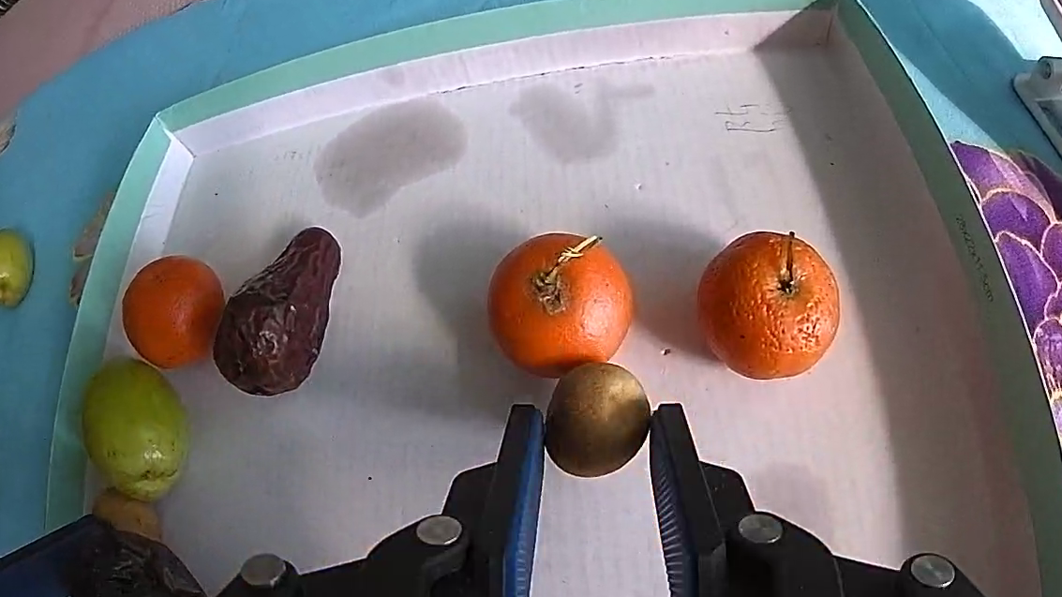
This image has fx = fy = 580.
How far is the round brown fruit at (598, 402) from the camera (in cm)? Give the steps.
Physical size ≈ 2.5 cm
Edges: (598, 363), (598, 476)
Size in pixels = 476 - 363 = 113 px
Distance = focal length · physical size / size in pixels = 580 · 2.5 / 113 = 12.8 cm
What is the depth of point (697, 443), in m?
0.138
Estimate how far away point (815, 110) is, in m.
0.185
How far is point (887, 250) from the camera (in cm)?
15.6
